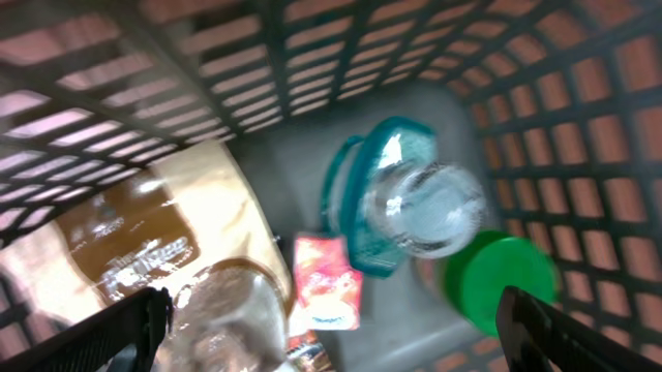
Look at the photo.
The real width of the red packet at column 329, row 282 is roughly 0.049 m.
The longest visible dimension of the red packet at column 329, row 282 is 0.071 m.
